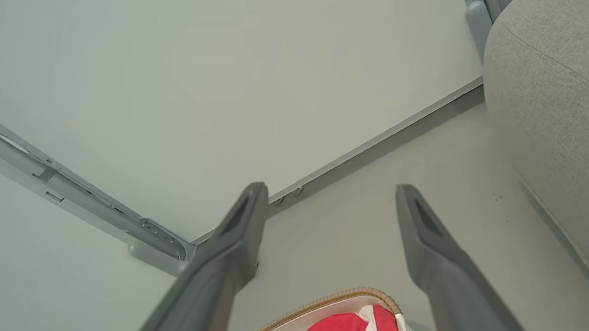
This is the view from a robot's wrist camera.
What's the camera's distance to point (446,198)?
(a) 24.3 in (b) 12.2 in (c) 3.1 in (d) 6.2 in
a

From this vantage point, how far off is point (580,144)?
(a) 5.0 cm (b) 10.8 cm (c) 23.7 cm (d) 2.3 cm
c

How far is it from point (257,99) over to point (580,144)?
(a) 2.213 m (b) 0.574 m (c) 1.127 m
b

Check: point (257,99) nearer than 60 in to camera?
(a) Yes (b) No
a

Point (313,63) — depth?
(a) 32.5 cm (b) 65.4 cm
b

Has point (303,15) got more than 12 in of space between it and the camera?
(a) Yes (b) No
a

